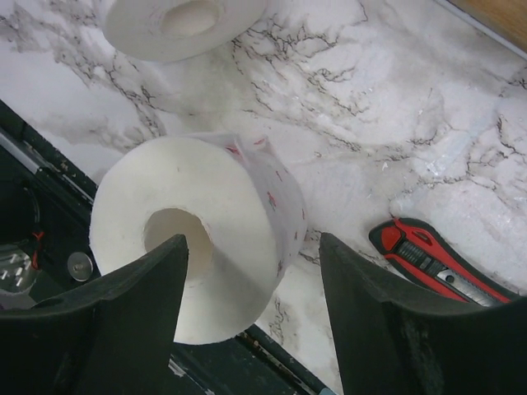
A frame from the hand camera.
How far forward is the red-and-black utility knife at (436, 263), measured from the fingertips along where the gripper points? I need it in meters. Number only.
0.030

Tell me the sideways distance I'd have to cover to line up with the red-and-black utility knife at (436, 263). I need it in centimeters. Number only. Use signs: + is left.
-12.8

